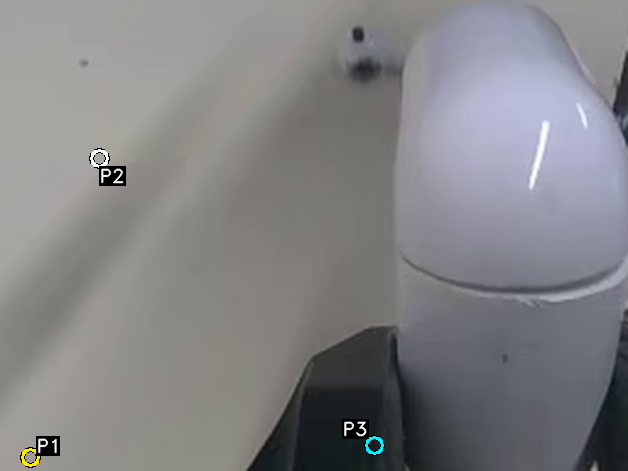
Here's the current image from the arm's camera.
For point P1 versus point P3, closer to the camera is point P3.
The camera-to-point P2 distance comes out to 0.238 metres.
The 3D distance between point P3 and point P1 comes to 0.105 metres.
